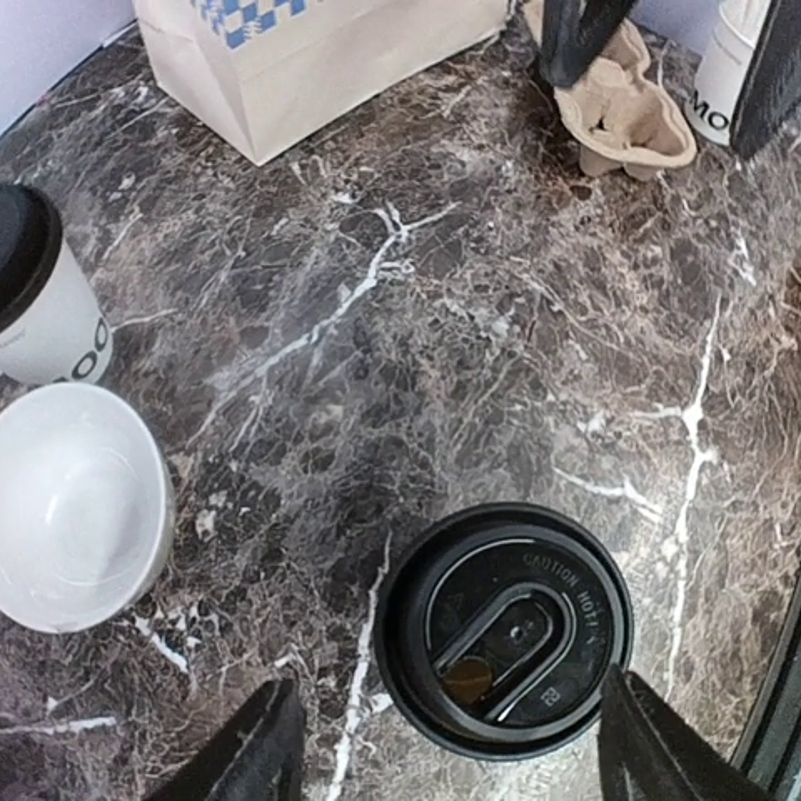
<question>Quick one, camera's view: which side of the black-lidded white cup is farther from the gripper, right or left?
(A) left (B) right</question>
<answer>(A)</answer>
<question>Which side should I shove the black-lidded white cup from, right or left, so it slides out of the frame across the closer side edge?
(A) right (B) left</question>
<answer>(A)</answer>
